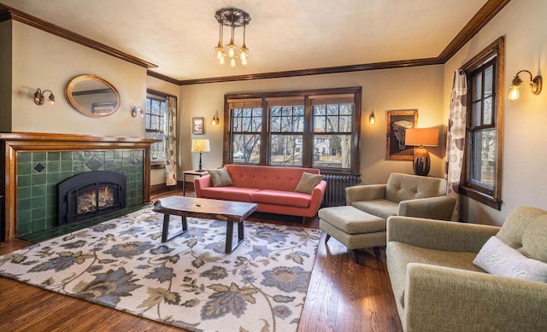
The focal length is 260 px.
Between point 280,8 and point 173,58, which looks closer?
point 280,8

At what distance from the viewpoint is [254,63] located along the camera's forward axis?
4633 mm

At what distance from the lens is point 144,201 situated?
16.2 ft

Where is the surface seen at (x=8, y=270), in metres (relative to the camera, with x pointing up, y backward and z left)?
(-0.94, -2.31, 2.36)

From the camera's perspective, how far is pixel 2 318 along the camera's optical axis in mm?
1719

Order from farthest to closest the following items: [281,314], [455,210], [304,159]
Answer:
1. [304,159]
2. [455,210]
3. [281,314]

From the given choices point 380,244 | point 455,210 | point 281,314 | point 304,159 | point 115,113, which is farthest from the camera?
point 304,159

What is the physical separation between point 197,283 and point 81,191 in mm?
2783

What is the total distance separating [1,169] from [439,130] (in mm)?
6061

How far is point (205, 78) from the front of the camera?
5.73m

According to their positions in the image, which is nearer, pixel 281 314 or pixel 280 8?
pixel 281 314

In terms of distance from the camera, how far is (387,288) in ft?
7.16

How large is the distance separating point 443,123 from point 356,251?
115 inches

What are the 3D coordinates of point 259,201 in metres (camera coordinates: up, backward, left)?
(-0.58, -4.14, 0.23)

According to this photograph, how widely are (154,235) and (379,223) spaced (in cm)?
269

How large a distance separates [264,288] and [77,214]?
320 cm

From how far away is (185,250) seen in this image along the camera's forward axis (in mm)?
2854

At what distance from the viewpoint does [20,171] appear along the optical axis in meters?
3.12

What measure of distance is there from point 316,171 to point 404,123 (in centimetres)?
172

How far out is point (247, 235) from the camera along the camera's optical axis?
3.35m

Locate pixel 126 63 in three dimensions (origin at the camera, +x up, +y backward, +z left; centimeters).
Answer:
(176, -445, 254)

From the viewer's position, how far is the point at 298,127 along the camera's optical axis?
5234 mm
